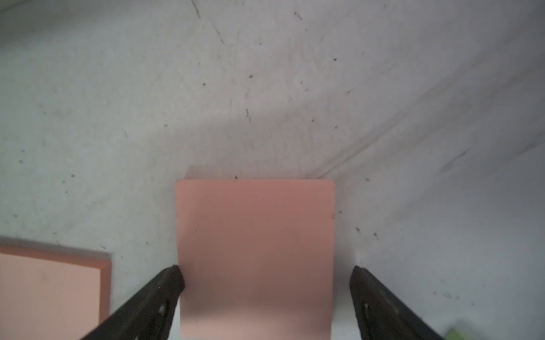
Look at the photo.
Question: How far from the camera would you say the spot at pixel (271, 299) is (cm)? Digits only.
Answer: 9

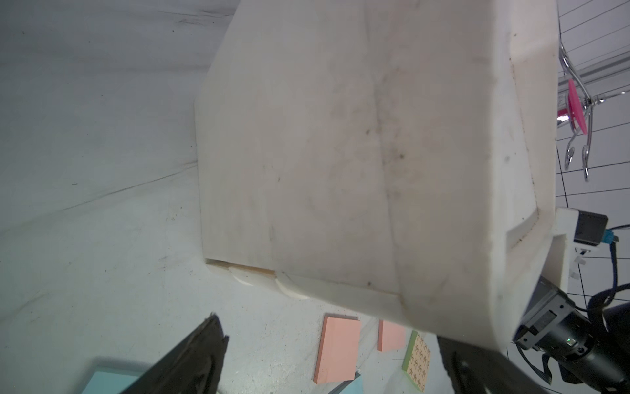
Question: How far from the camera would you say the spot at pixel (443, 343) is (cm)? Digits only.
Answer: 9

